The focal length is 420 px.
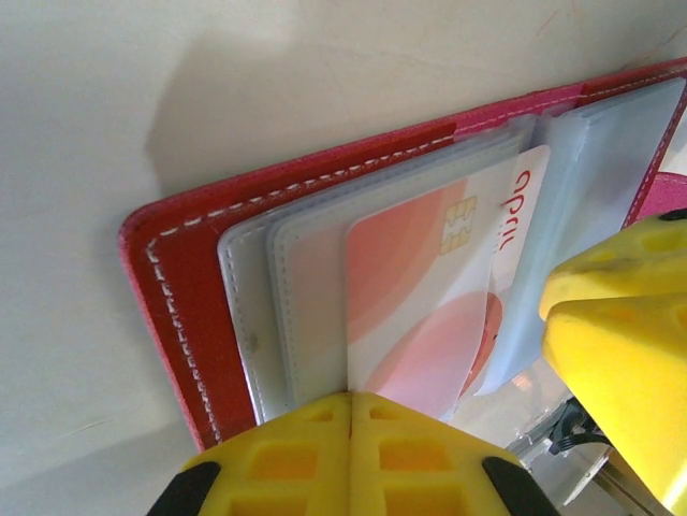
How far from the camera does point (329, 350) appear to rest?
0.256 feet

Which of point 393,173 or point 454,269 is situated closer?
point 393,173

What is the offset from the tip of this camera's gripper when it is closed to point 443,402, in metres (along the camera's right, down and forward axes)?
(0.027, 0.007, 0.028)

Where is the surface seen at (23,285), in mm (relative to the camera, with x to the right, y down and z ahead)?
(-39, 3, 50)

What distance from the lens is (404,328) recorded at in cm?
8.9

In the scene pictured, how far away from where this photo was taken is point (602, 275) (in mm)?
100

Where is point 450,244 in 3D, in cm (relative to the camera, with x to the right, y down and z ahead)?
(2.1, -0.3, 8.4)

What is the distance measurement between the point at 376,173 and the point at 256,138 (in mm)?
20

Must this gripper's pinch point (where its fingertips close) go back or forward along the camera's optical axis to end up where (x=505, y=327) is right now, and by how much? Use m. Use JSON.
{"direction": "forward", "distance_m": 0.029}

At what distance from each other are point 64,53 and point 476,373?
0.122 meters

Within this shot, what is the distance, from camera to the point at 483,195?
0.082 m

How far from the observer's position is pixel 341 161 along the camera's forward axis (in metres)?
0.065

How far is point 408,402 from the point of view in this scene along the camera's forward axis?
0.108m

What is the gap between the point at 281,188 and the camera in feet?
0.198

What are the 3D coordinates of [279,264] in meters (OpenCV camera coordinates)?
(-0.009, 0.001, 0.061)

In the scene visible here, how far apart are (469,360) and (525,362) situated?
39mm

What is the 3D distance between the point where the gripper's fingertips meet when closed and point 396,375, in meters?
0.014

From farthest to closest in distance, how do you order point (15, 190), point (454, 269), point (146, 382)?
1. point (454, 269)
2. point (146, 382)
3. point (15, 190)

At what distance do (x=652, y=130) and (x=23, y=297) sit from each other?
5.66 inches

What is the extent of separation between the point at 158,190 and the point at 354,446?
0.048 m

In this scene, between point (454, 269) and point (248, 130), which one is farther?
point (454, 269)

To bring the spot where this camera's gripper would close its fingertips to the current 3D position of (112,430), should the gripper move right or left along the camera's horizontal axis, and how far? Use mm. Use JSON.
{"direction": "left", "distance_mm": 40}

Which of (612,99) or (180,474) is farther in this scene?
(612,99)

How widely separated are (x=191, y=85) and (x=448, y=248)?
0.180 ft

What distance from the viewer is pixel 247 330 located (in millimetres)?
67

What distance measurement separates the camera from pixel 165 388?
72 millimetres

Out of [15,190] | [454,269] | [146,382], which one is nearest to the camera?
[15,190]
